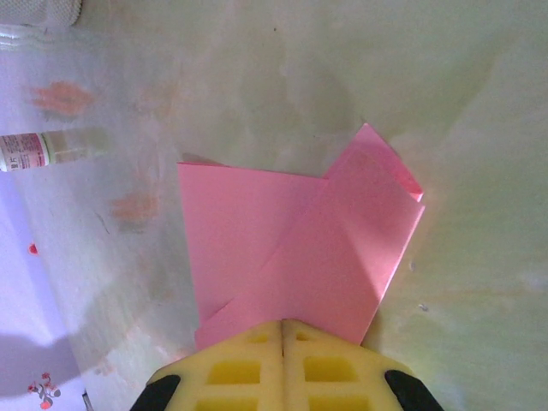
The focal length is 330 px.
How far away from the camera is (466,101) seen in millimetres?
48

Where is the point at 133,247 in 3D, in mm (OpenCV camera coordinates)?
(-77, 22, 179)

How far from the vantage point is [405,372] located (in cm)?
6.3

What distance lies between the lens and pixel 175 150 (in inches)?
4.53

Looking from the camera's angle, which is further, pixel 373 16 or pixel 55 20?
pixel 55 20

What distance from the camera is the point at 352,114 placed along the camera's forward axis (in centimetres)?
6.2

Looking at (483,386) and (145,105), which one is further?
(145,105)

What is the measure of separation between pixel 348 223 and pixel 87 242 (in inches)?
9.90

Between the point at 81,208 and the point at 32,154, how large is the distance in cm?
7.7

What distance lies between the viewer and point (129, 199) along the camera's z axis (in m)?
0.16

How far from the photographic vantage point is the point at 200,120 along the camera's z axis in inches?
3.90

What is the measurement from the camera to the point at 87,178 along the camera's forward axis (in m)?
0.21

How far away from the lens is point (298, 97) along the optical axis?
0.07 metres

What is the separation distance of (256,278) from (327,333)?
28 mm

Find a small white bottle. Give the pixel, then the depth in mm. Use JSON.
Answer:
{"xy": [50, 147], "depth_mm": 267}

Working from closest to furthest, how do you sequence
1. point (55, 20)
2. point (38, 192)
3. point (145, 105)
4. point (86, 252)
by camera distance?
point (145, 105) → point (55, 20) → point (86, 252) → point (38, 192)

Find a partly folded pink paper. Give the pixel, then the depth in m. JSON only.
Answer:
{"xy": [291, 248], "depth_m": 0.084}

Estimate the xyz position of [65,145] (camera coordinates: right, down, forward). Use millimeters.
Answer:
(-146, -42, 229)

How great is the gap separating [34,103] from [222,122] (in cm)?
26.0
